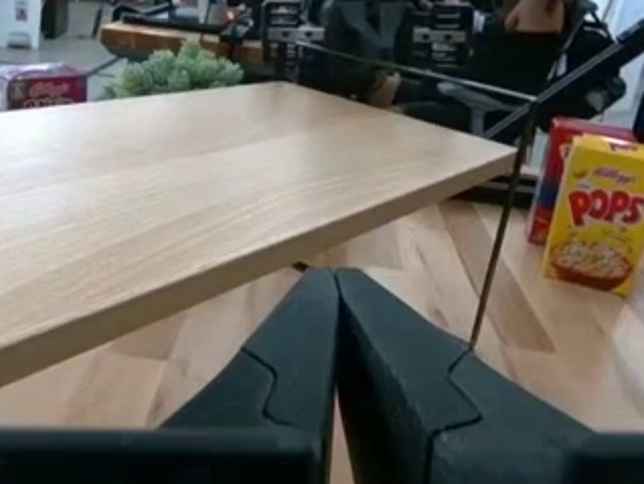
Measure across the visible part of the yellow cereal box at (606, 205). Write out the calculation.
True size ≈ 12.8 cm
Edges: (587, 284), (622, 142)
Size in pixels = √((622 - 587)² + (284 - 142)²) = 146 px
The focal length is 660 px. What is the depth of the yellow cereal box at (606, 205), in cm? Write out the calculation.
Depth = focal length × true size / size in pixels = 660 × 12.8 / 146 = 57.9 cm
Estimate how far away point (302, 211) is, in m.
0.288
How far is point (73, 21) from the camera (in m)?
5.132
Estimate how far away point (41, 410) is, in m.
0.360
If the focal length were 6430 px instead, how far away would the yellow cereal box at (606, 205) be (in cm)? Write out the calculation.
Depth = focal length × true size / size in pixels = 6430 × 12.8 / 146 = 563.7 cm
